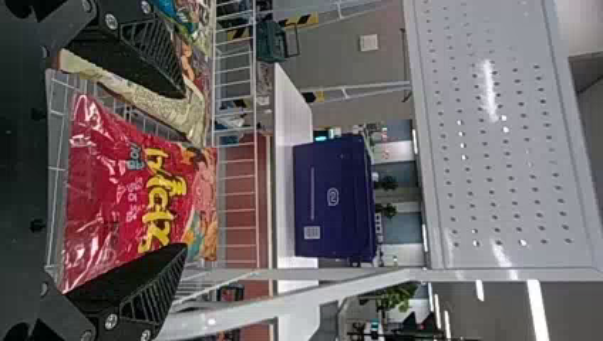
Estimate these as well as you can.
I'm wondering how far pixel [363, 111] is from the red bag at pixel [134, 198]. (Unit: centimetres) approx 236.0 cm
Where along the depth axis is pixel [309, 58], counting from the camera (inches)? It's about 94.0 in away.
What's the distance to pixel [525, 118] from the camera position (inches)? The depth is 15.6 in.
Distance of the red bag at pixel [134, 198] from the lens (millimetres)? Looks like 306 mm.
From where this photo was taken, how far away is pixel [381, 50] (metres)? Depth: 2.227 m.
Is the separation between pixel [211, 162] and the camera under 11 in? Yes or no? no
